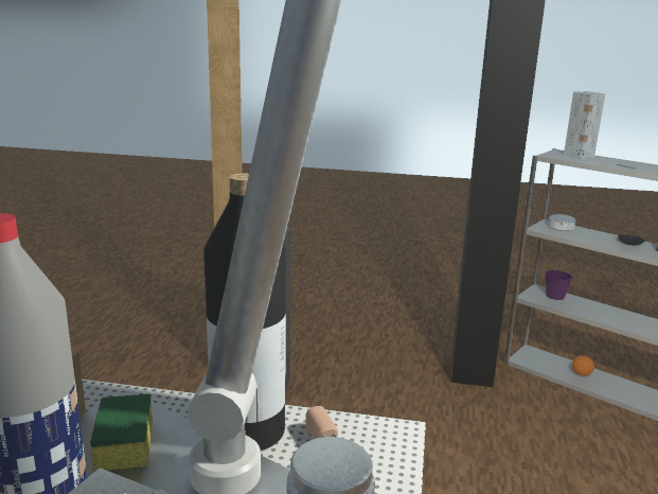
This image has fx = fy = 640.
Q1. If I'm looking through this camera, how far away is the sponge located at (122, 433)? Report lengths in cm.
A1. 69 cm

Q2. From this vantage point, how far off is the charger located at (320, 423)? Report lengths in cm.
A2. 74 cm

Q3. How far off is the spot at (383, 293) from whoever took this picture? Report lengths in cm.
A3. 284 cm

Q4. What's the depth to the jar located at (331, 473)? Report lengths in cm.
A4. 50 cm

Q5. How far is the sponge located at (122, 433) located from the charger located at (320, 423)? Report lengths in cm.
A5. 22 cm

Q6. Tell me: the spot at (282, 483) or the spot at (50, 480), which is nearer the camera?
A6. the spot at (50, 480)

